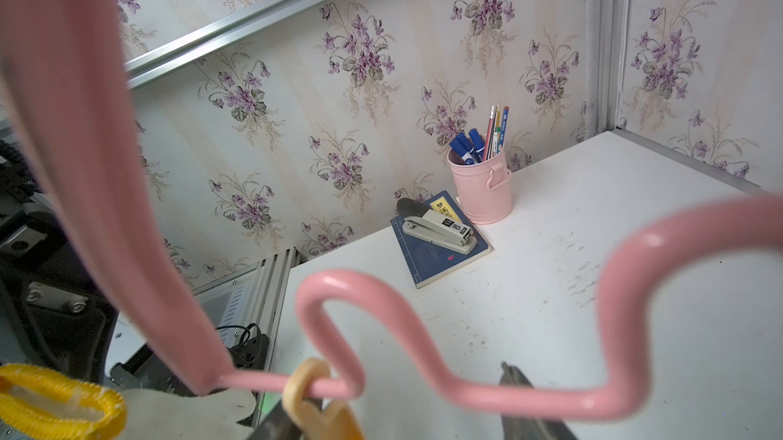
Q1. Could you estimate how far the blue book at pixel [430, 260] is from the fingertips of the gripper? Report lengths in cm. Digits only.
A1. 38.8

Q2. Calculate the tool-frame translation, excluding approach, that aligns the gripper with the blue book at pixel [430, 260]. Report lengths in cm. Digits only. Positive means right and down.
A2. 3.7, 19.0

